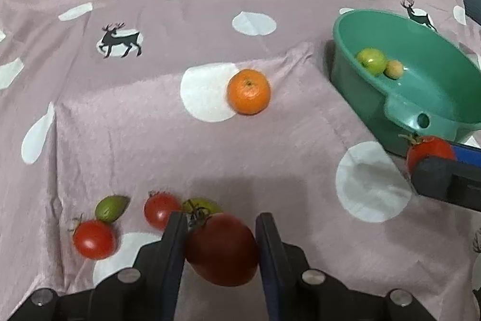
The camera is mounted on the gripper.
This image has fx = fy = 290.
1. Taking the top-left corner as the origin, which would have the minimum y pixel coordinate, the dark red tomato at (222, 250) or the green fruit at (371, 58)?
the green fruit
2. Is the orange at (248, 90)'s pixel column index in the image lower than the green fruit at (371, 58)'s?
yes
